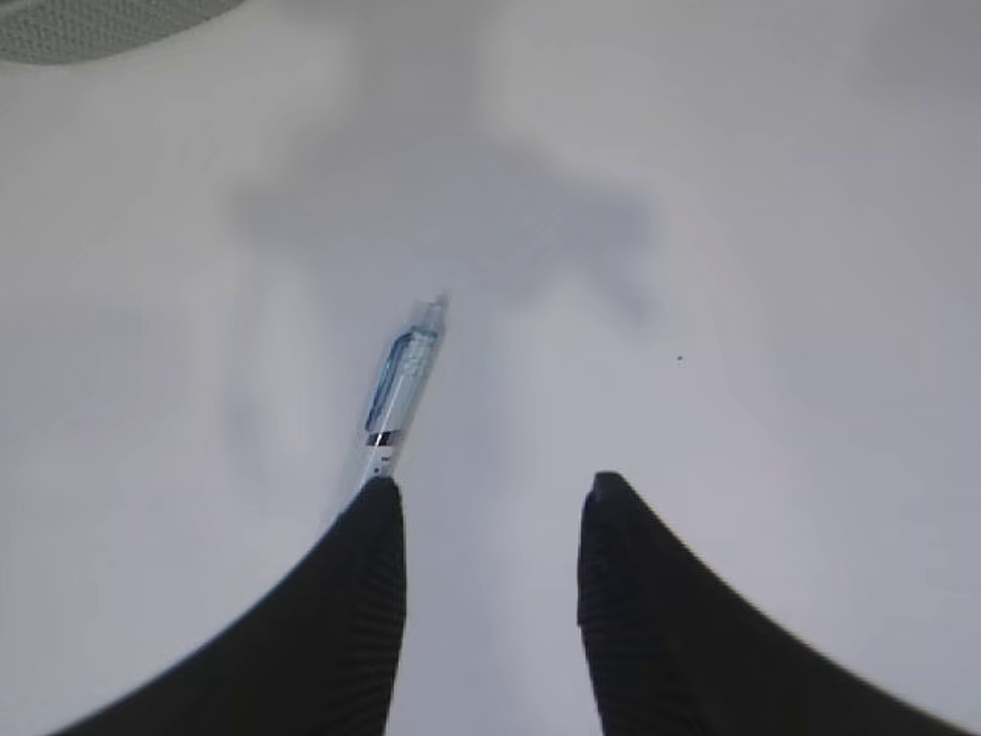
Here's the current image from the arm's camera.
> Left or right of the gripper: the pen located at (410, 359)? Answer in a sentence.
For alignment with the pen located at (410, 359), the direction of travel is left.
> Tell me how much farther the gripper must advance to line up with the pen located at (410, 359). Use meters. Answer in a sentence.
The axial distance from the jaws to the pen located at (410, 359) is 0.173 m.
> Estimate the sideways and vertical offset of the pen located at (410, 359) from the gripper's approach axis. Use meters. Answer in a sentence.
The alignment correction needed for the pen located at (410, 359) in the gripper's own frame is 0.028 m to the left and 0.059 m down.
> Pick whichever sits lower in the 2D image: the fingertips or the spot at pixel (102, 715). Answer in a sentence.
The spot at pixel (102, 715) is lower in the 2D image.
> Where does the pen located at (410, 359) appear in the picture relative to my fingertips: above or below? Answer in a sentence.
In the picture, the pen located at (410, 359) is above the fingertips.
